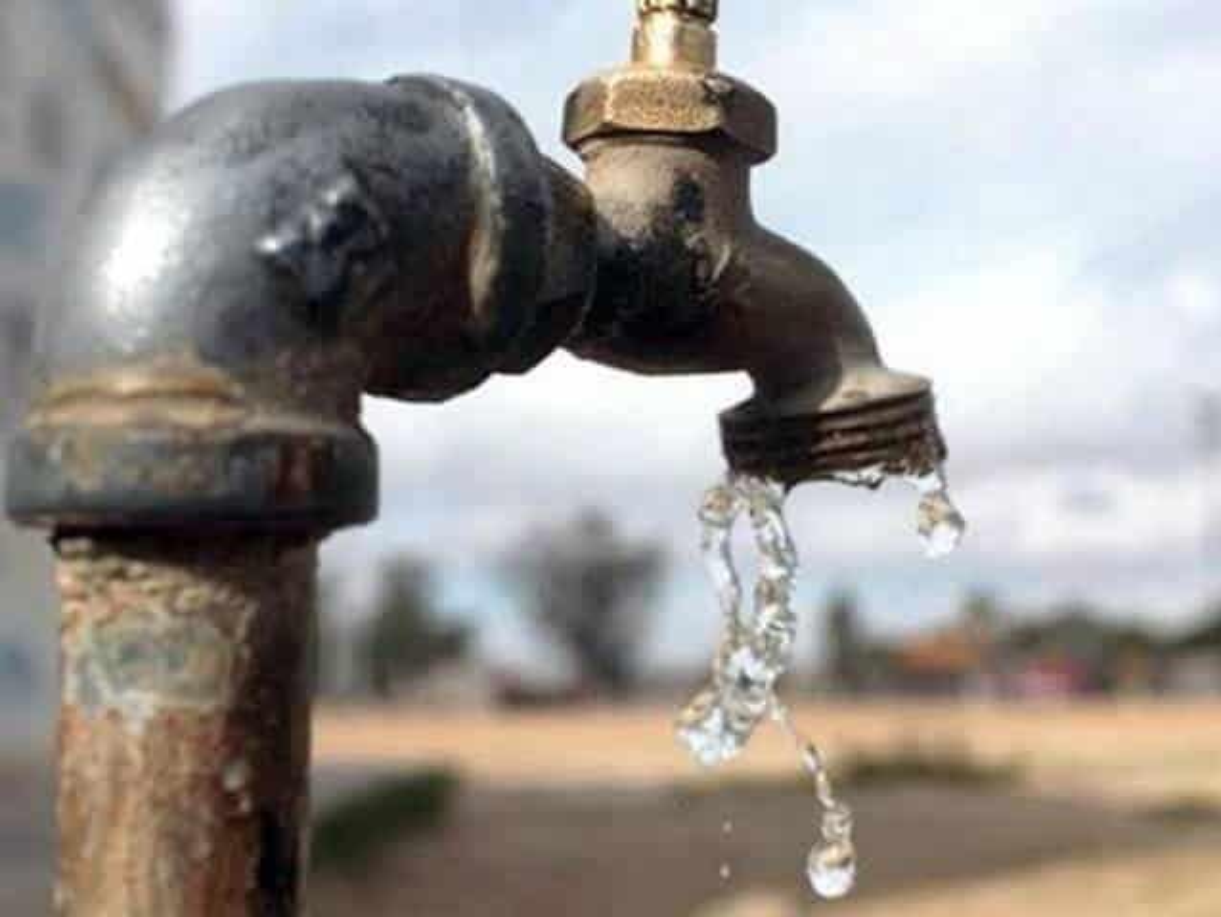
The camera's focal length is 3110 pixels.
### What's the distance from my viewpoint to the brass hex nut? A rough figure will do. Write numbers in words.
Thirty-eight centimetres.

